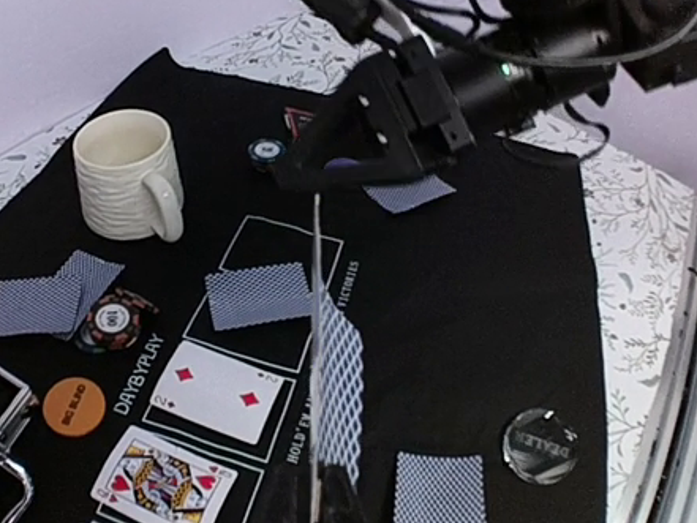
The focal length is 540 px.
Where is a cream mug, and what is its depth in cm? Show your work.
Location: (111, 139)
Edges: (79, 186), (178, 170)
Span in the image = sqrt((178 - 79)**2 + (186 - 170)**2) = 100 px
Physical span ~ 9.0 cm
Distance from the camera = focal length * physical span / span in the image = 540 * 9.0 / 100 = 48.6 cm
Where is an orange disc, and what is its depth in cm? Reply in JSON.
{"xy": [76, 402], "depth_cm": 35.5}
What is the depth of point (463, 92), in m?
0.262
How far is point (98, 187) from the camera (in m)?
0.438
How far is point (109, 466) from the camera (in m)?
0.321
